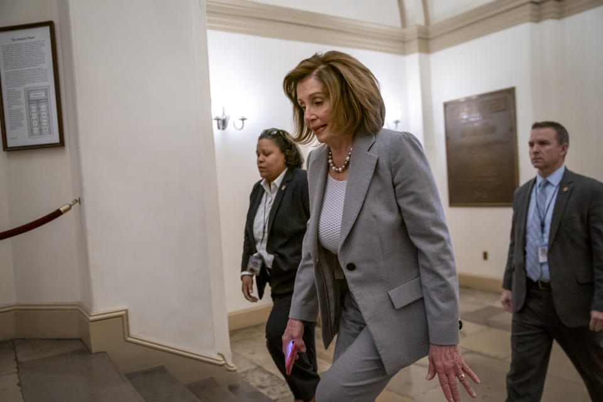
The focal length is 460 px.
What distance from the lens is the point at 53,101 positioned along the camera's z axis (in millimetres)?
3287

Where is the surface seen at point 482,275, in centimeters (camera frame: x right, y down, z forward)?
(270, 111, 687)

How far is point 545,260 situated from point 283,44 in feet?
14.2

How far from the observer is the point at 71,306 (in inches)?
131

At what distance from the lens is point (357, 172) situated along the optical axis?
65.9 inches

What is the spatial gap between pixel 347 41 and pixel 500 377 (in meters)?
4.84

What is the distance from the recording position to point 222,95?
17.9 feet

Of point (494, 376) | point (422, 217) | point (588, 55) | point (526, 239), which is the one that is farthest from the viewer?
point (588, 55)

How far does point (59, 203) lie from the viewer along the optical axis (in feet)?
11.0

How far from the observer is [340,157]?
1823 millimetres

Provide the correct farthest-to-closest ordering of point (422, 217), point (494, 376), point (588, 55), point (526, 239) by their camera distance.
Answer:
1. point (588, 55)
2. point (494, 376)
3. point (526, 239)
4. point (422, 217)

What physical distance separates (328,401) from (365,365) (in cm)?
18

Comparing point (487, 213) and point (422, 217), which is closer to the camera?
point (422, 217)

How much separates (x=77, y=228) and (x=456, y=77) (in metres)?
5.84

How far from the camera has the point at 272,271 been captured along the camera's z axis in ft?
9.92

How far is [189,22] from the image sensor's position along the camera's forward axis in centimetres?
333

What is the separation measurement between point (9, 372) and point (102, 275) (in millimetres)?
740

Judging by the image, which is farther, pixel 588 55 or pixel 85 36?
pixel 588 55

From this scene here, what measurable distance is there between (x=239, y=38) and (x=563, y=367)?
4826mm

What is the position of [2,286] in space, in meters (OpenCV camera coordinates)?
(-2.22, 0.63, 3.43)

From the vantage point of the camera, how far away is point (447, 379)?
1562 millimetres

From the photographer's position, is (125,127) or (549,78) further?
(549,78)

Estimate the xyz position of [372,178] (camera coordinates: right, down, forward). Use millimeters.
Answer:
(257, -83, 1665)
